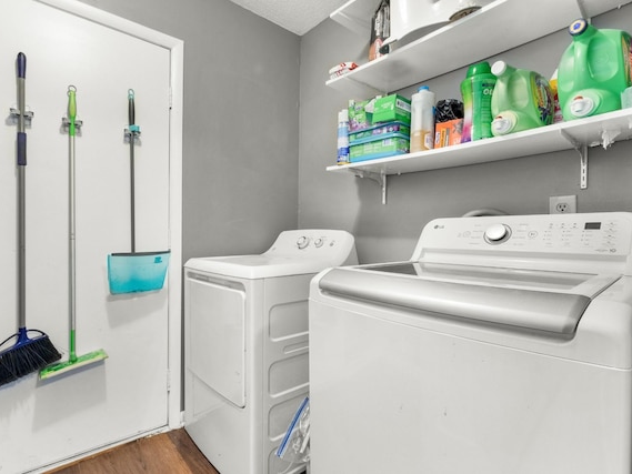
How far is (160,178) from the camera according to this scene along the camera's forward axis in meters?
1.81

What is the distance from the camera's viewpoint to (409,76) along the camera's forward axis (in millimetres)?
1739

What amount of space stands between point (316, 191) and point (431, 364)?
1.68m

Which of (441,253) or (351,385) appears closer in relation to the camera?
(351,385)

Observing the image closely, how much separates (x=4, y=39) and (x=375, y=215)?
1.90 metres

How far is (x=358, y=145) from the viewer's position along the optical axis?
1.70 meters

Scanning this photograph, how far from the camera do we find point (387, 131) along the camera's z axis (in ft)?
5.13

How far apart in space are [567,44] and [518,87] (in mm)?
381

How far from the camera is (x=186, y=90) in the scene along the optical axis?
74.2 inches

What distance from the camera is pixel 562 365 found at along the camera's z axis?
2.05ft

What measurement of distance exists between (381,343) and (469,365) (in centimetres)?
22

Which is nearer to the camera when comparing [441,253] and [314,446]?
[314,446]

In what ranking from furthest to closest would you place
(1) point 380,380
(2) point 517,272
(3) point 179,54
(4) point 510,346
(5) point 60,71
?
(3) point 179,54
(5) point 60,71
(2) point 517,272
(1) point 380,380
(4) point 510,346

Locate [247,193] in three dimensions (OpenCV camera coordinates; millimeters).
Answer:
(-446, -278, 2149)

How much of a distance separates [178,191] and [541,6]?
1.77m

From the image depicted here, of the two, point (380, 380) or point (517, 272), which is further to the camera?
point (517, 272)

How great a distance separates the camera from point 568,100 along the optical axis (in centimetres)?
107

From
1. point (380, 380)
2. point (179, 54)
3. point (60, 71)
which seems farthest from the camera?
point (179, 54)

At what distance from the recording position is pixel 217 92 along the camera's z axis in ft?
6.60

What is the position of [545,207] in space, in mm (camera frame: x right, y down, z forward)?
(915, -119, 1376)

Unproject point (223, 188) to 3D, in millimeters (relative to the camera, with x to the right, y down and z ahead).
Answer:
(-568, -299, 2041)

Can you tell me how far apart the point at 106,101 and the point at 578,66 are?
1.93m

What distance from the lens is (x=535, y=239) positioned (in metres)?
1.16
